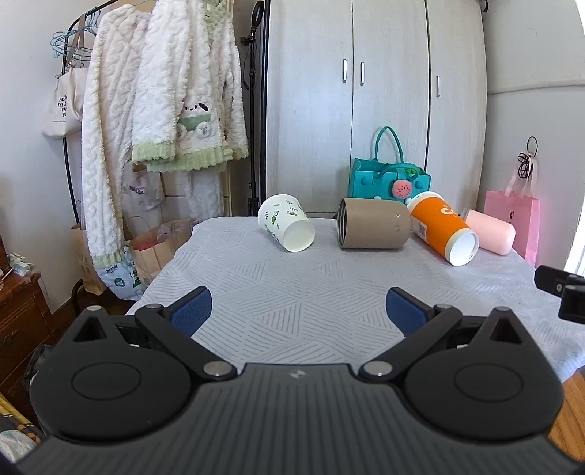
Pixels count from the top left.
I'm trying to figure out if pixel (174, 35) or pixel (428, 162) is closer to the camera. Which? pixel (174, 35)
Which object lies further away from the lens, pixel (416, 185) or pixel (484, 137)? pixel (484, 137)
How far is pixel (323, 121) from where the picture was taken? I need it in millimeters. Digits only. 1026
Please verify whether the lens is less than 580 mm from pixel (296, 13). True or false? false
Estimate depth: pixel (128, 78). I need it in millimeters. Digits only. 676
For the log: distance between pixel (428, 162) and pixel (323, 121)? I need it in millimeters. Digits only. 507
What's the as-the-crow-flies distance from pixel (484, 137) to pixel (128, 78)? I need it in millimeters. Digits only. 1527
